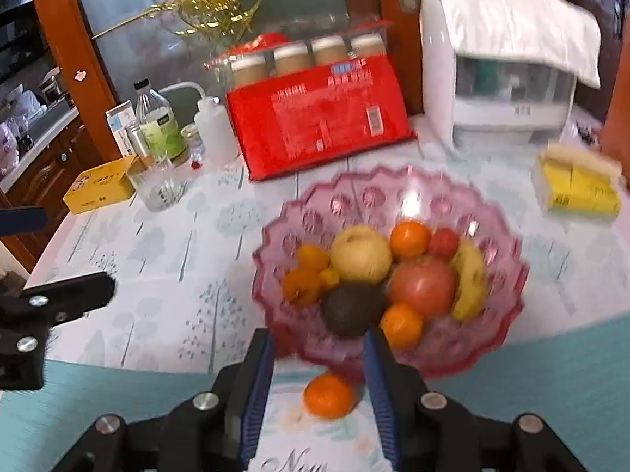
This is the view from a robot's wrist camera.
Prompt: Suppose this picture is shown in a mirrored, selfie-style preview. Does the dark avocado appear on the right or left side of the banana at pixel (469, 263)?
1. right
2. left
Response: 1

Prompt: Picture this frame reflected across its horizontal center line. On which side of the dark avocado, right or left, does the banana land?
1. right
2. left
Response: 1

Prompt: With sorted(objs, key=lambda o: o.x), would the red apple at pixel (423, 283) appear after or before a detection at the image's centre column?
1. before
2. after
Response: 2

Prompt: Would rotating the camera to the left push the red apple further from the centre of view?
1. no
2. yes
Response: 2

